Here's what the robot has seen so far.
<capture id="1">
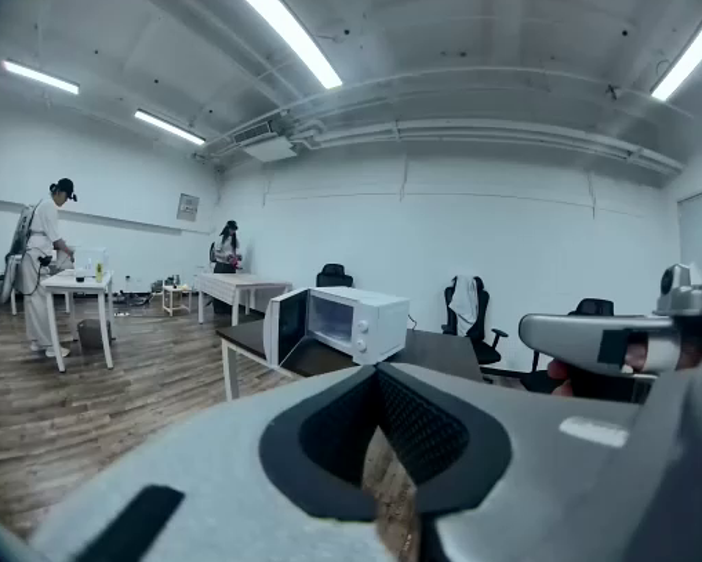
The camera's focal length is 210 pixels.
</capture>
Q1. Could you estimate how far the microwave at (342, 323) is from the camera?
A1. roughly 1.09 metres

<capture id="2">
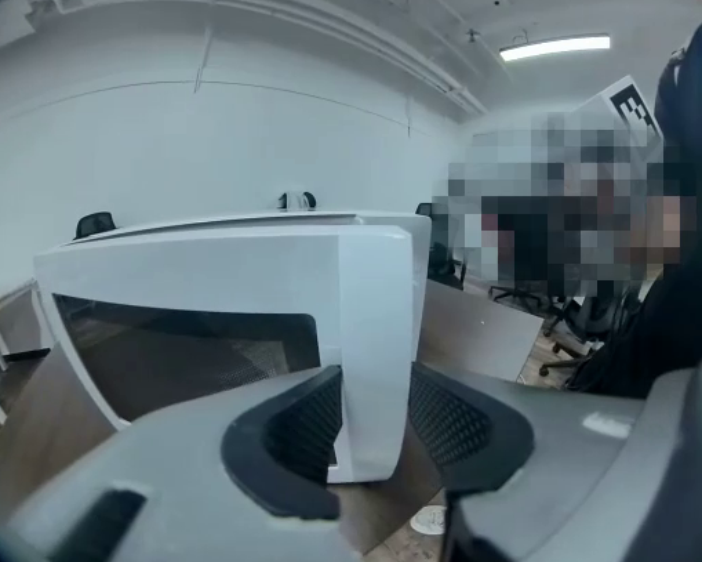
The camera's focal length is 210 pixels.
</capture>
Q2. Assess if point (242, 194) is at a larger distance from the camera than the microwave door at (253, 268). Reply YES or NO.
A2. YES

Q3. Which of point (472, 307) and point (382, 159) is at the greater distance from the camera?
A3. point (382, 159)

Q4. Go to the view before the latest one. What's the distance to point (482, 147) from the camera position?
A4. roughly 2.00 metres

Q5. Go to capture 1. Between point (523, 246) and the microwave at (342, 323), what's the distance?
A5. roughly 2.20 metres

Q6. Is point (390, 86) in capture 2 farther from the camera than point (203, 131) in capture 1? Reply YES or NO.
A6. NO

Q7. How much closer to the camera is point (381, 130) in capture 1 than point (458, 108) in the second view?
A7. 0.58 metres

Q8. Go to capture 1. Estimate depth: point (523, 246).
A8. roughly 1.87 metres

